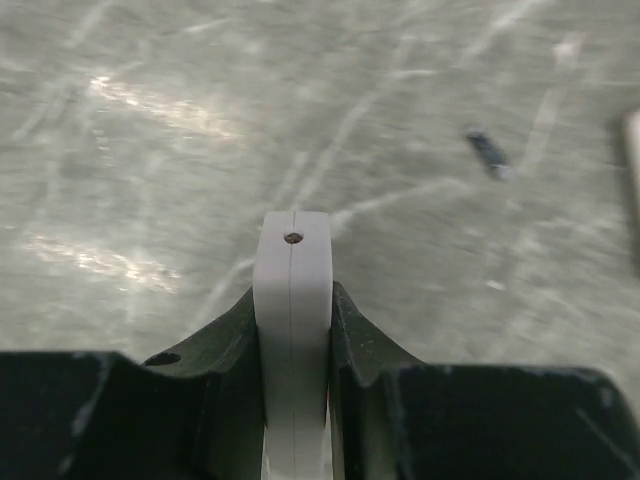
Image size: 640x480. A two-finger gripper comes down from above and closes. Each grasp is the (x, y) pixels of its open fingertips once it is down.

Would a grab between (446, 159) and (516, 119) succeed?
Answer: No

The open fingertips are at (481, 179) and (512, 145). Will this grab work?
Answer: Yes

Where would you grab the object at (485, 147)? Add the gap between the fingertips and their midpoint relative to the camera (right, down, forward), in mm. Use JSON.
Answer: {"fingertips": [[453, 173], [521, 130]], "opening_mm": 56, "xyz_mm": [109, -59, 252]}

